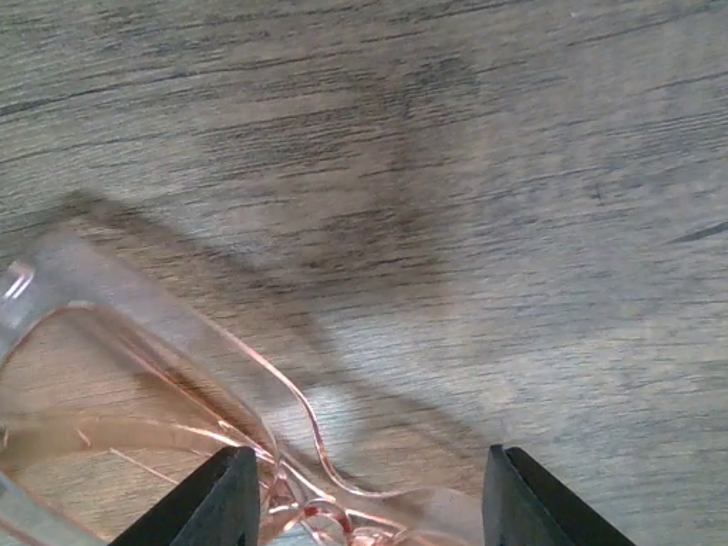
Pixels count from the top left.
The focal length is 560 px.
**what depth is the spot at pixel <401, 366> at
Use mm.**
I'd estimate 116 mm.

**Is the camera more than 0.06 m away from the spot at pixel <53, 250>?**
yes

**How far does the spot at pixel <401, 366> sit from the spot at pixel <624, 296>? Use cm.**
Straight line: 4.7 cm.

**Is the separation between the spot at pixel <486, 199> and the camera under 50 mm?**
no

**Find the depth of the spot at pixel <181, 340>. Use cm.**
The spot at pixel <181, 340> sits about 11.4 cm away.

